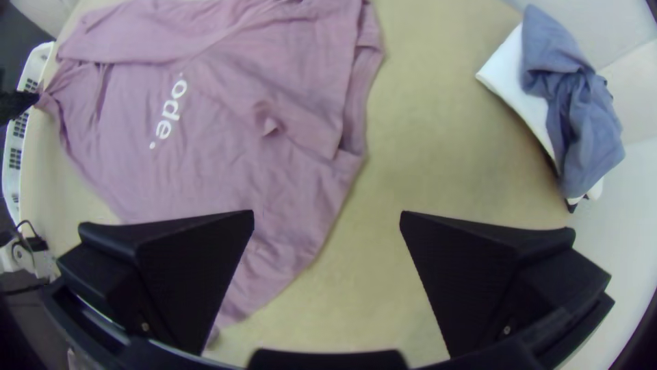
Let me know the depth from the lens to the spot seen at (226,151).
About 0.209 metres.
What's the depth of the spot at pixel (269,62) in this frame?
0.222 metres.
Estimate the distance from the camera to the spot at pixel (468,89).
About 0.235 metres from the camera.
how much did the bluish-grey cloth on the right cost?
Can't tell the price from a photo.
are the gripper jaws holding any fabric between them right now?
No, the gap between them is empty.
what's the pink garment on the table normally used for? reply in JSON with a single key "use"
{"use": "worn as clothing on the upper body"}
